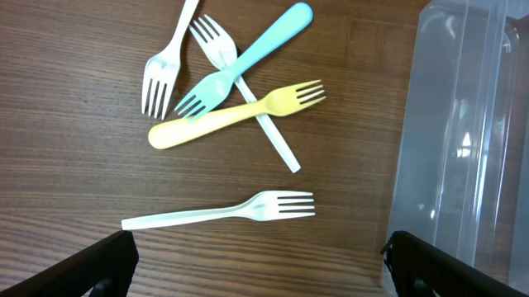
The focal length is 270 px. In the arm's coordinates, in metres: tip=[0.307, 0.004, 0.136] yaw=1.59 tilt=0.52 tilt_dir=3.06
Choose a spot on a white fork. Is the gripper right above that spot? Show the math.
White fork: at (263, 209)
Spot straight below the gripper: (253, 196)
Offset right in the image ≈ 0.009 m
Offset up in the image ≈ -0.011 m
Image right, in the arm's axes = (cos(yaw), sin(yaw)) = (cos(1.59), sin(1.59)) = (-0.019, 1.000)
Image up, in the arm's axes = (-sin(yaw), cos(yaw)) = (-1.000, -0.019)
Move = offset right × image right + offset up × image up = 0.009 × (-0.019, 1.000) + (-0.011) × (-1.000, -0.019) = (0.011, 0.009) m
Target = tip + move = (0.307, 0.004) + (0.011, 0.009) = (0.318, 0.013) m
Length of the move = √(0.011² + 0.009²) = 0.014 m
Lined up (within 0.02 m)? 0.014 < 0.02, so yes
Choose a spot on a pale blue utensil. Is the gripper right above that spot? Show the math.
Pale blue utensil: at (208, 94)
Spot straight below the gripper: (253, 196)
Offset right in the image ≈ -0.040 m
Offset up in the image ≈ 0.089 m
Image right, in the arm's axes = (cos(yaw), sin(yaw)) = (cos(1.59), sin(1.59)) = (-0.019, 1.000)
Image up, in the arm's axes = (-sin(yaw), cos(yaw)) = (-1.000, -0.019)
Move = offset right × image right + offset up × image up = -0.040 × (-0.019, 1.000) + 0.089 × (-1.000, -0.019) = (-0.088, -0.042) m
Target = tip + move = (0.307, 0.004) + (-0.088, -0.042) = (0.219, -0.038) m
Length of the move = √((-0.088)² + (-0.042)²) = 0.098 m
Lined up (within 0.02 m)? 0.098 ≥ 0.02, so no
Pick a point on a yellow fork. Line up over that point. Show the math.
Yellow fork: at (283, 102)
Spot straight below the gripper: (253, 196)
Offset right in the image ≈ 0.026 m
Offset up in the image ≈ 0.085 m
Image right, in the arm's axes = (cos(yaw), sin(yaw)) = (cos(1.59), sin(1.59)) = (-0.019, 1.000)
Image up, in the arm's axes = (-sin(yaw), cos(yaw)) = (-1.000, -0.019)
Move = offset right × image right + offset up × image up = 0.026 × (-0.019, 1.000) + 0.085 × (-1.000, -0.019) = (-0.085, 0.024) m
Target = tip + move = (0.307, 0.004) + (-0.085, 0.024) = (0.222, 0.028) m
Length of the move = √((-0.085)² + 0.024²) = 0.088 m
Lined up already (within 0.02 m)? 0.088 ≥ 0.02, so no
